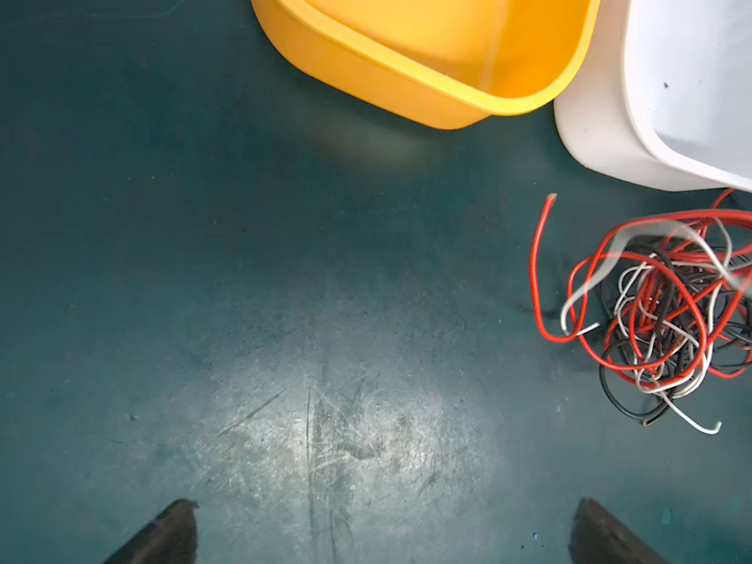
Q1. Would you be wrong to say the white bin near column 689, row 106 is in neither the centre nor the left of the picture?
A1. no

Q2. Suppose a fan blew on the white bin near column 689, row 106 from the side that faces away from the centre of the picture. Which way would it get pushed, left or right?
A2. left

